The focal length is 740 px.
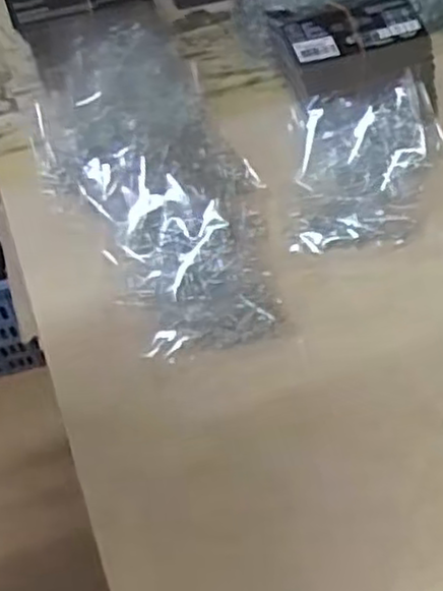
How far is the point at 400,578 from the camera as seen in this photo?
14.31 inches

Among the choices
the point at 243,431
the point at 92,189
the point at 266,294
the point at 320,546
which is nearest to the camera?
the point at 320,546

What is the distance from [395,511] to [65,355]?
0.685ft

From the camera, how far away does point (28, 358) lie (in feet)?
3.92

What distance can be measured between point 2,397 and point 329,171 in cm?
86.9

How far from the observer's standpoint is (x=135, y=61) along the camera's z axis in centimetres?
54.8

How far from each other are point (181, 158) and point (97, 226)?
0.07 metres

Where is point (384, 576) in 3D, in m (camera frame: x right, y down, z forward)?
(0.078, 0.134, 0.364)

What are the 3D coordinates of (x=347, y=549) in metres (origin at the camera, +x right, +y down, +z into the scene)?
(0.062, 0.124, 0.372)

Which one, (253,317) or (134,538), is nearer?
(134,538)

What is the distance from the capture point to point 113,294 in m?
0.47

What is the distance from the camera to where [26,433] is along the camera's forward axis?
119.2cm

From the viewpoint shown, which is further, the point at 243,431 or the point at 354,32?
the point at 354,32

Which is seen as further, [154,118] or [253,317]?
[154,118]

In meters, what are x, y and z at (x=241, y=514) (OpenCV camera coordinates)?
(0.010, 0.111, 0.384)

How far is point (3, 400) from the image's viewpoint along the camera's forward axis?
122.4cm

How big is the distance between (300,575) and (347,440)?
76mm

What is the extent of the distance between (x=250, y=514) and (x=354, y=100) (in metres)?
0.29

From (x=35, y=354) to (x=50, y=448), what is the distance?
0.15m

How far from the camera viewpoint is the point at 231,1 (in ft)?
2.14

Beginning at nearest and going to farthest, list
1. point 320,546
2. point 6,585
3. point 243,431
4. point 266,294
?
1. point 320,546
2. point 243,431
3. point 266,294
4. point 6,585

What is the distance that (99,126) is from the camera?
516 mm

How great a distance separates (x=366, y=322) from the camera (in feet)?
1.47
